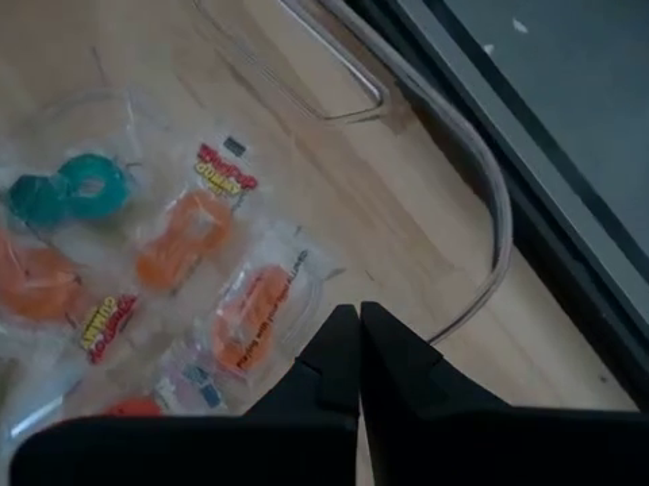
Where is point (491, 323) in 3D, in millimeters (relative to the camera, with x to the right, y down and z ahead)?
(82, 40, 221)

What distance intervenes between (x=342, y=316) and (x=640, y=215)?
251 millimetres

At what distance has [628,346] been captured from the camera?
0.225 metres

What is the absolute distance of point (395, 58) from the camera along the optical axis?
0.235 metres

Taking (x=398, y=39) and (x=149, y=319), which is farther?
(x=398, y=39)

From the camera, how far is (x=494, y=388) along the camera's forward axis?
21.3 centimetres

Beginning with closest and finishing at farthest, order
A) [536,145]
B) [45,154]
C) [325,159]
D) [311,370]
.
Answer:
[311,370] → [45,154] → [325,159] → [536,145]

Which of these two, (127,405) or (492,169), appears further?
(492,169)

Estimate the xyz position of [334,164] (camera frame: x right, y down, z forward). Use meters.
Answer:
(0.005, -0.039, 0.218)

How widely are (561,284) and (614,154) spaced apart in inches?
4.00

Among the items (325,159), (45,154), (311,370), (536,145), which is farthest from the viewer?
(536,145)

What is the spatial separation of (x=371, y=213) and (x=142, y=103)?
11.8 cm

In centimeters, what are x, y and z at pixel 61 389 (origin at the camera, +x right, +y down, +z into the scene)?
(-10.0, 5.6, 16.0)

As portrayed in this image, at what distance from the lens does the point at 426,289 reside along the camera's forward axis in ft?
0.706

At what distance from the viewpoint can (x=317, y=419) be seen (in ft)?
0.118

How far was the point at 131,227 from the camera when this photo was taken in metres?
0.182

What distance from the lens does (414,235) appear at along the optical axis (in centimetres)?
22.1

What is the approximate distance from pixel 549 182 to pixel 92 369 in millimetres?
232

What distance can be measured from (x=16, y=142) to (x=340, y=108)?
14.8 centimetres

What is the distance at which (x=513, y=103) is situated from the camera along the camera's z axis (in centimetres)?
25.1

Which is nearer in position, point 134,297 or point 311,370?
point 311,370

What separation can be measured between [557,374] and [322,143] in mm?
165

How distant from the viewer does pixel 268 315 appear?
0.190 m
